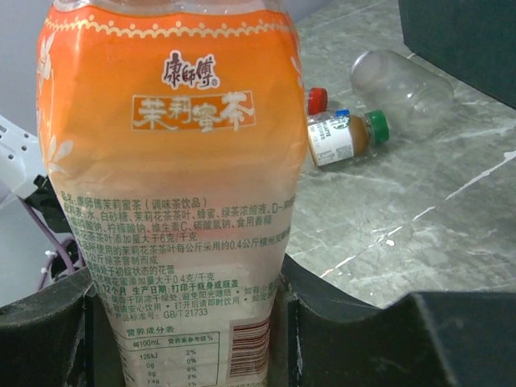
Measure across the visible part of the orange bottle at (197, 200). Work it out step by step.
True size ≈ 5.2 cm
Opposite edges: (61, 200), (293, 200)
Size in the image = 293 − 61 = 232 px
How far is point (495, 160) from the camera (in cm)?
38.5
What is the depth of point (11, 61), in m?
0.612
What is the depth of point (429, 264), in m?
0.345
